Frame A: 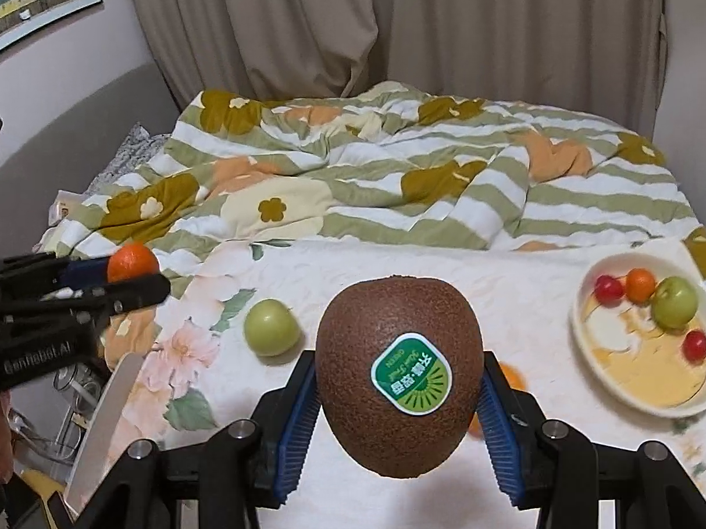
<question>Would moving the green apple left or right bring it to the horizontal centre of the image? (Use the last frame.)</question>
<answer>Left</answer>
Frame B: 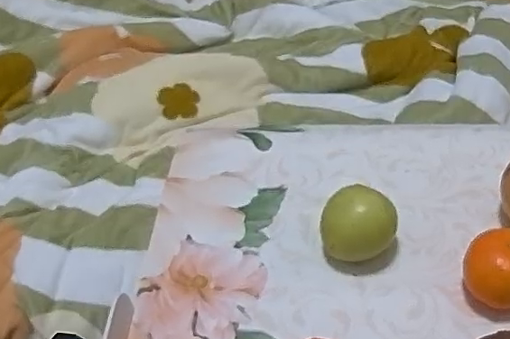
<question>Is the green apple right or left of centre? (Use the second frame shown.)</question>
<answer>Right</answer>
